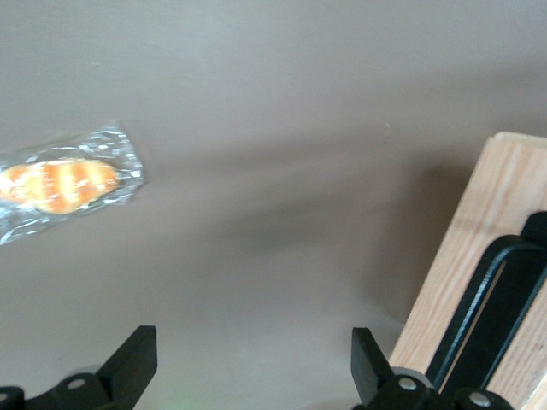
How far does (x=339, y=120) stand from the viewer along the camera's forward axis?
1.351 feet

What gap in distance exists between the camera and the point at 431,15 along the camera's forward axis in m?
0.382

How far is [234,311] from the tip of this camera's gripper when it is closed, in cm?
34.4

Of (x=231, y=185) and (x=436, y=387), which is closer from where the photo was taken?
(x=436, y=387)

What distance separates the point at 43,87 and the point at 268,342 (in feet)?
1.473

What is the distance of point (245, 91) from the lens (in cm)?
38.5

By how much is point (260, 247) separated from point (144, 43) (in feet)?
0.920

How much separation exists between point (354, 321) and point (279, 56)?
40.4 centimetres

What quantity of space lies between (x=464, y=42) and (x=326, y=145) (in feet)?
0.674

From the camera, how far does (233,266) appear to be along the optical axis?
464 mm

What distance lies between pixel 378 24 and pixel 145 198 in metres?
0.345

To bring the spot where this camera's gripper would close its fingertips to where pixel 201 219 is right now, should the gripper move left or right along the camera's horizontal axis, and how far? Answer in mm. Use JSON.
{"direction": "left", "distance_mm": 85}

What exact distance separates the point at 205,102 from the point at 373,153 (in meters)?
0.221

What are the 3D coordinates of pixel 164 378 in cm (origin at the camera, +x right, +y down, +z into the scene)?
(-17.5, 26.5, 51.7)

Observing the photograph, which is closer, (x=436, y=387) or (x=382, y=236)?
(x=436, y=387)

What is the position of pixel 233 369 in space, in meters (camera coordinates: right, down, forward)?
(-0.068, 0.257, 0.530)

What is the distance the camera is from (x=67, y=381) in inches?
4.03

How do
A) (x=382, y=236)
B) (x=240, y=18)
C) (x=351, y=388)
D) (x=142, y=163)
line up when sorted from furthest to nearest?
(x=351, y=388) → (x=382, y=236) → (x=142, y=163) → (x=240, y=18)

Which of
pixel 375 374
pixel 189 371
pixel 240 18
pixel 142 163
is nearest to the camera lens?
pixel 375 374

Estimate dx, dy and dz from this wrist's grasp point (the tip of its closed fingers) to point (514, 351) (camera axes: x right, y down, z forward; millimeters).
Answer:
(208, 64, 107)

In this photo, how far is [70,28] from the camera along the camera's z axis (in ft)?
1.116

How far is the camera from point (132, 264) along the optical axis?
1.446 feet

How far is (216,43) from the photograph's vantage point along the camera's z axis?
0.363 meters

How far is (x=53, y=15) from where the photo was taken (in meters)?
0.335

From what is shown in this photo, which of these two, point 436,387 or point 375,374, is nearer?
point 375,374

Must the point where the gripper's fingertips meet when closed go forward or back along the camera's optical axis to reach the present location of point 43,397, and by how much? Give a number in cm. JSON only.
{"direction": "back", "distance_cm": 6.1}

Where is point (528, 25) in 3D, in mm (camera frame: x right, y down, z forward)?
(306, -223, 401)
